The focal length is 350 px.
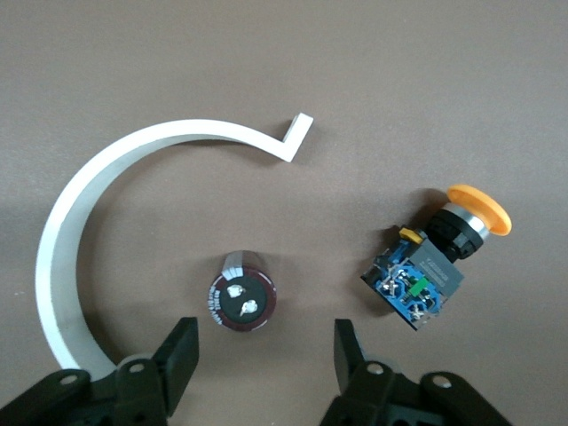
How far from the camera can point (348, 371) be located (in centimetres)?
12.1

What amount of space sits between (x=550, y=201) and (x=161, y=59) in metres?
0.25

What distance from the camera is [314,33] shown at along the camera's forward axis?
19.4 centimetres

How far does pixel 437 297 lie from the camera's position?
0.18m

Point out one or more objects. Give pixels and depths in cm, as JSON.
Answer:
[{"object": "dark capacitor", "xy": [241, 291], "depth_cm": 15.1}, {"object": "white clip", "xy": [74, 210], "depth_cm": 16.6}]

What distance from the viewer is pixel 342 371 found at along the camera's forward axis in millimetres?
134

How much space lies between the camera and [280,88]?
194 millimetres

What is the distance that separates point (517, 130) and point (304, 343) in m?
0.18

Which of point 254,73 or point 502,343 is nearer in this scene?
point 254,73

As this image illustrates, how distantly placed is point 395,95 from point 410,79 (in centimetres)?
1.3

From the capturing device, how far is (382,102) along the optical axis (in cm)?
20.1

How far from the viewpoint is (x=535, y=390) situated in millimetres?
222

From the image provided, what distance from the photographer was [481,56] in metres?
0.21

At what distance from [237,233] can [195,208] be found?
2.7 cm

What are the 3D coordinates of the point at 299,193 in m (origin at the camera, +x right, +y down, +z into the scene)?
(0.007, -0.013, 0.198)

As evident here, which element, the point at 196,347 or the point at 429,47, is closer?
the point at 196,347

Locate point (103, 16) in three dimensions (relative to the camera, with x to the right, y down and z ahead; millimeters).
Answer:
(-97, -106, 181)

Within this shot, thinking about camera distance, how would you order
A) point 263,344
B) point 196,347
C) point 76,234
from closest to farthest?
1. point 196,347
2. point 76,234
3. point 263,344
